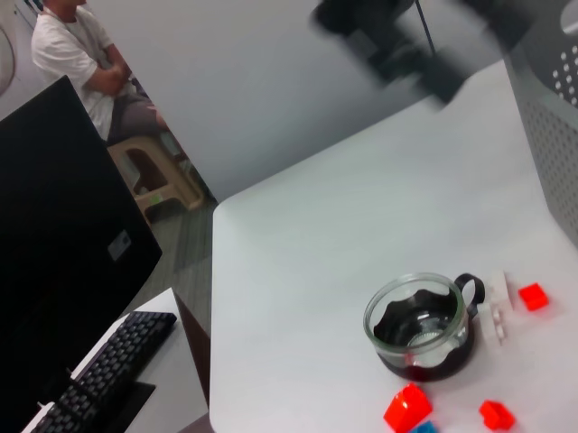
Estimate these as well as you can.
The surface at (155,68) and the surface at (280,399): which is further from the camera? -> surface at (155,68)
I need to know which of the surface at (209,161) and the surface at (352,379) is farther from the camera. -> surface at (209,161)
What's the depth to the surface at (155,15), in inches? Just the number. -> 27.8
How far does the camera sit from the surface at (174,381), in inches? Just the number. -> 33.3
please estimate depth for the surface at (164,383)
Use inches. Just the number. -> 33.5
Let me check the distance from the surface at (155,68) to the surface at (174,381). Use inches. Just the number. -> 18.3
